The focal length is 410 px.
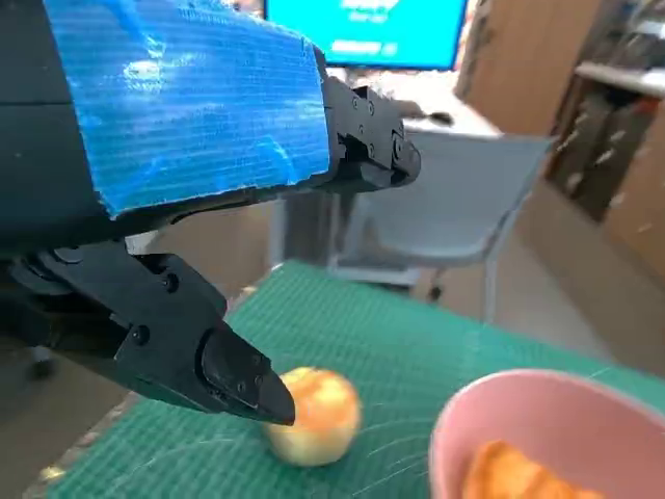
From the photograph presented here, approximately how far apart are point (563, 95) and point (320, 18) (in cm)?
260.3

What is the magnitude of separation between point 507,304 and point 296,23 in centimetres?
130.6

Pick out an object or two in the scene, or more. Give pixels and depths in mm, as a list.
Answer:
- bun [313,417]: 300 mm

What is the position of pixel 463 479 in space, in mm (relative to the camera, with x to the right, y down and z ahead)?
(89, 153, 272)

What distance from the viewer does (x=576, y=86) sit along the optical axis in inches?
107.35

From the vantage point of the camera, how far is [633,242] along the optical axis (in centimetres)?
206.1

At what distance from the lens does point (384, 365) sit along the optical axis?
412 millimetres

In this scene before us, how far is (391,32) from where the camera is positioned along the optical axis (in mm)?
1086

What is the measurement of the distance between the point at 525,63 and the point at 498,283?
7.143 feet

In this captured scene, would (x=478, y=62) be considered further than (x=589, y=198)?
Yes

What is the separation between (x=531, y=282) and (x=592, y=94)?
5.033ft

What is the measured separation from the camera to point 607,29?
2.60 m

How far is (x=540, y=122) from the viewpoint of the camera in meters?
3.10

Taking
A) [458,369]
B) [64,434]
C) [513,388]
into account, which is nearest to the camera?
[513,388]

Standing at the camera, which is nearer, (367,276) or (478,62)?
(367,276)

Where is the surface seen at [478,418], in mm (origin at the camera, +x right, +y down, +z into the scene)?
(105, 118, 288)

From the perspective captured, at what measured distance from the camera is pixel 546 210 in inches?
101.53

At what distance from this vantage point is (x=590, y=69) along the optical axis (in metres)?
2.59
